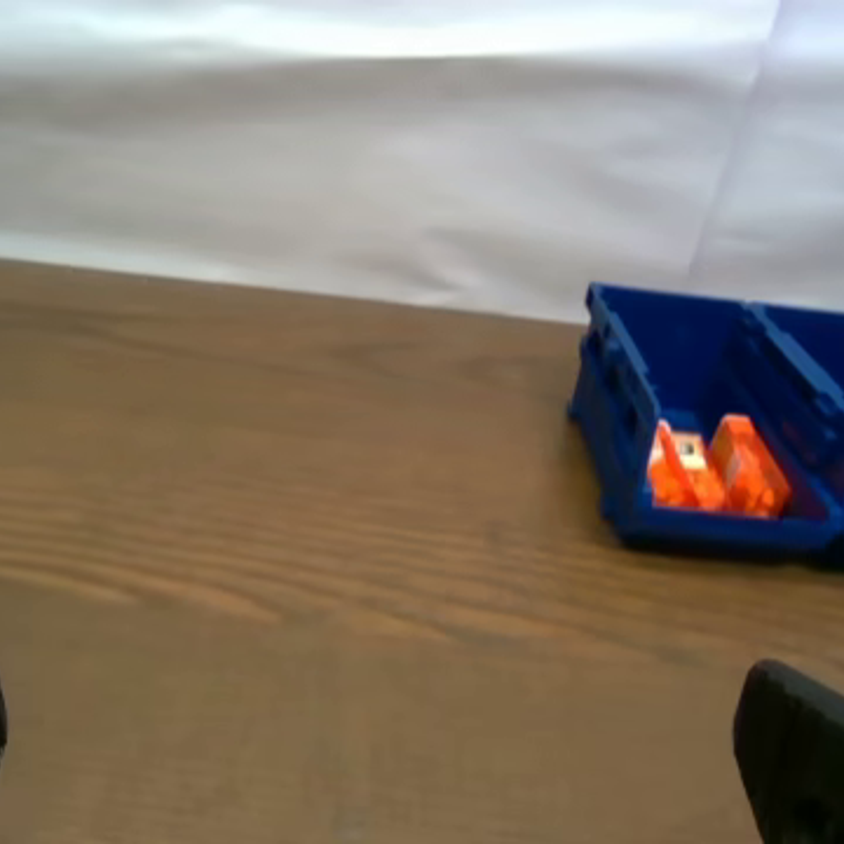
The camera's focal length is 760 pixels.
Measured along the approach axis, the fingertips are short of the tray at pixel (723, 521) by 24cm.
In this image, the tray at pixel (723, 521) sits on the gripper's right.
